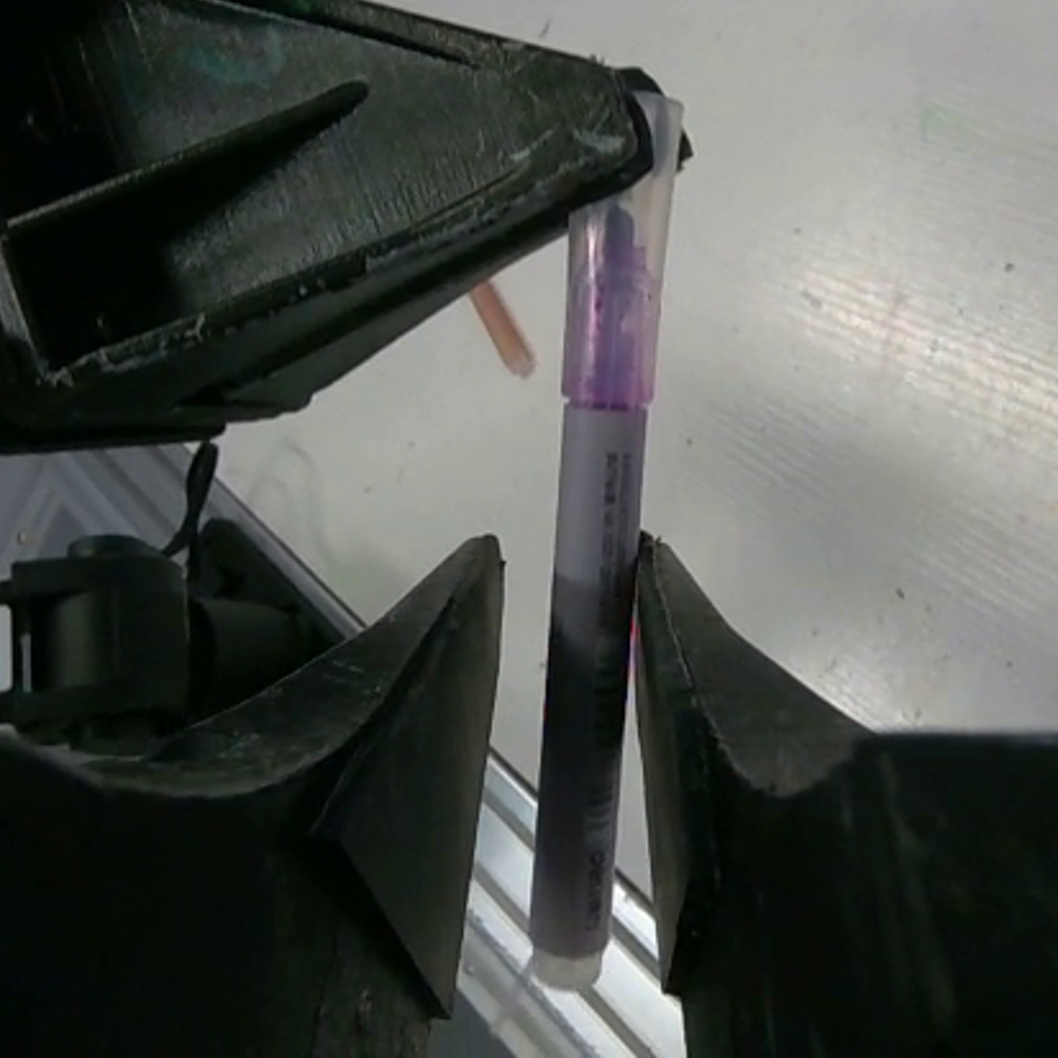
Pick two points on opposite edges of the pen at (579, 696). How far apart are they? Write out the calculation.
Real size: about 11.1 cm
Endpoints: (554, 984), (624, 193)
Apparent size = sqrt((624 - 554)^2 + (984 - 193)^2) = 794 px
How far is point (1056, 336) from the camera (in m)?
0.355
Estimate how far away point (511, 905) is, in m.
0.432
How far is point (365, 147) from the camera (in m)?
0.128
